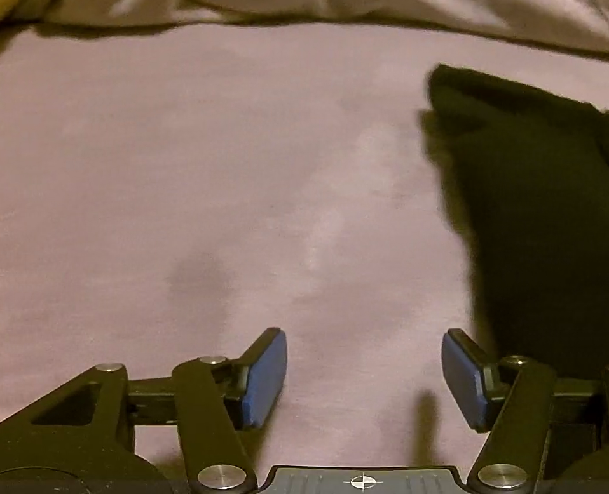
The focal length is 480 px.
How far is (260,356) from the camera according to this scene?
0.118m

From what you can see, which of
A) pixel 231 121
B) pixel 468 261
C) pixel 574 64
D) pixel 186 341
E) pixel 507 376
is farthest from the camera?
pixel 574 64

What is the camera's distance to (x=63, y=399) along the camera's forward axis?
3.32 inches

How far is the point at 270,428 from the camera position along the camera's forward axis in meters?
0.164

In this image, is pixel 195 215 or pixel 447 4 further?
pixel 447 4

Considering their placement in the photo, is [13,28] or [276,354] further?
[13,28]

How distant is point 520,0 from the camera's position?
399 millimetres

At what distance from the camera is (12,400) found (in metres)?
0.163

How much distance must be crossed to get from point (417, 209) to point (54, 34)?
0.417m

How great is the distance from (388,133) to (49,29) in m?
0.391

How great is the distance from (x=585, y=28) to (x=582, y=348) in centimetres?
41.6

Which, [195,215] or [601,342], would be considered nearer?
[601,342]

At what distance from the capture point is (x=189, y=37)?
391mm

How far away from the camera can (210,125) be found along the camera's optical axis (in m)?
0.297

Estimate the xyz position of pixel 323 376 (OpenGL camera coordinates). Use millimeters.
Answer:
(7, -50, -179)

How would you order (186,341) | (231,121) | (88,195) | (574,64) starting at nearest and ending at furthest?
1. (186,341)
2. (88,195)
3. (231,121)
4. (574,64)

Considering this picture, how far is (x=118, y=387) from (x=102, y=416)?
12 millimetres

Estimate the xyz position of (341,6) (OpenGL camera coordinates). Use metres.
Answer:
(0.031, 0.232, -0.417)

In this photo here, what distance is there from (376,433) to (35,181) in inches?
9.38

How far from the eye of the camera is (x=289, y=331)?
19.3 centimetres

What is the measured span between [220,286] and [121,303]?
46 millimetres

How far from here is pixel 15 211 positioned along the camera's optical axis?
9.47 inches

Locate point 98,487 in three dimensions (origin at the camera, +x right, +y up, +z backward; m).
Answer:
(-0.031, -0.035, -0.058)
